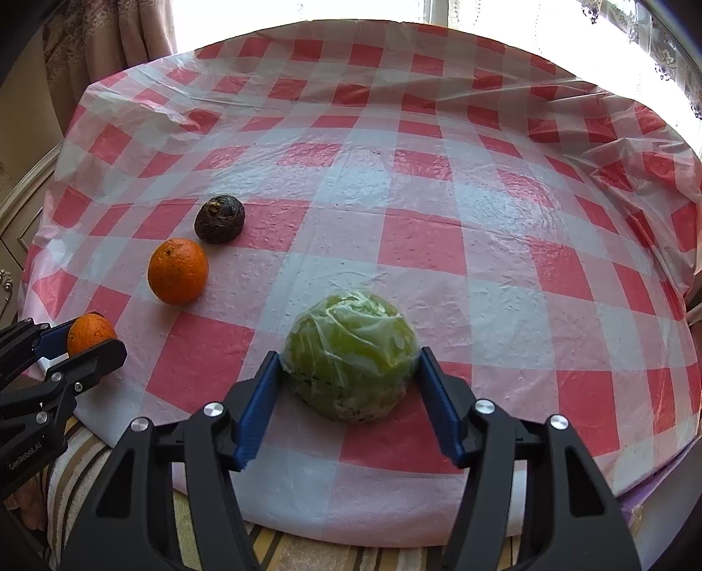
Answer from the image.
Q1. Guess how far the surface at (x=134, y=288) is from the lens.
Options: 12 inches | 6 inches
A1. 6 inches

Q2. Guess how far the surface at (x=488, y=81) is from the lens.
Options: 13 inches | 18 inches
A2. 13 inches

Q3. Guess how far the surface at (x=544, y=99) is from the lens.
Options: 2 inches | 6 inches | 11 inches | 3 inches
A3. 11 inches

Q4. Guess how far the surface at (x=198, y=193) is from the lens.
Options: 14 inches | 9 inches
A4. 9 inches

